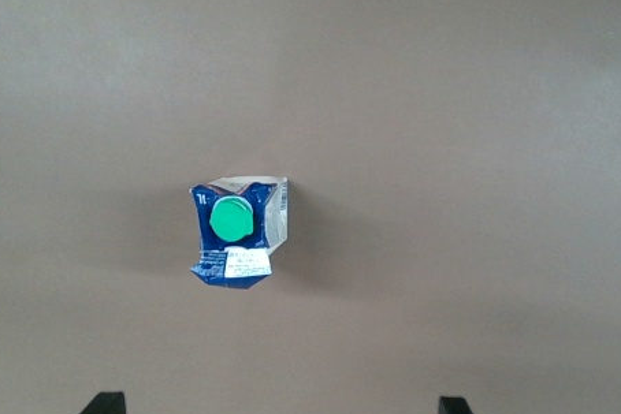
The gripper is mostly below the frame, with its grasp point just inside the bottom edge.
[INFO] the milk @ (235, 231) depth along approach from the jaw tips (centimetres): 24.0
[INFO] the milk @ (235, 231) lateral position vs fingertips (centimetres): left by 5.2
